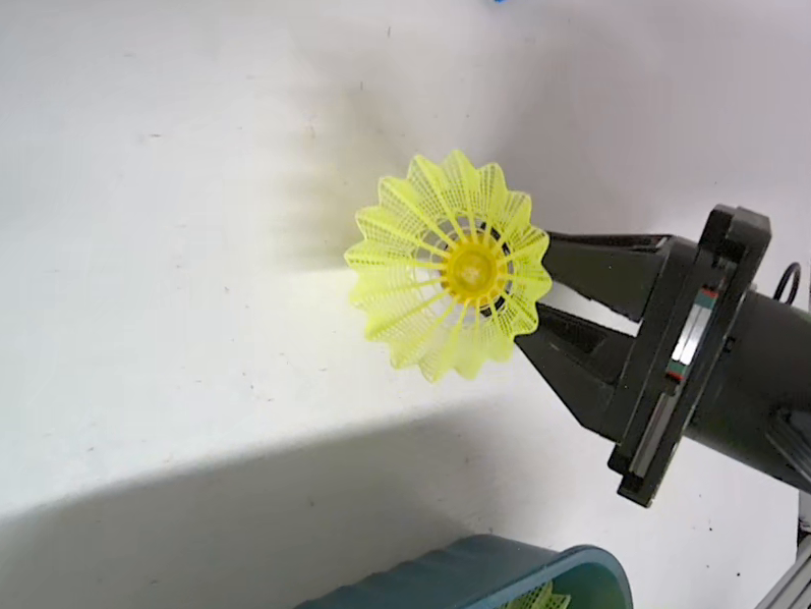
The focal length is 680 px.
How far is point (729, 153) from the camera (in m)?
0.458
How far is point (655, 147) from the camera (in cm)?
38.7
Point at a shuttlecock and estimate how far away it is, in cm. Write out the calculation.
Position in the image: (445, 261)
Opposite edges: (405, 178), (493, 360)
Apparent size = sqrt((493 - 405)**2 + (360 - 178)**2) = 202 px
Real size ~ 6.3 cm
Depth = focal length * real size / apparent size = 680 * 6.3 / 202 = 21.2 cm
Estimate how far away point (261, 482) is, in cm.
22.8
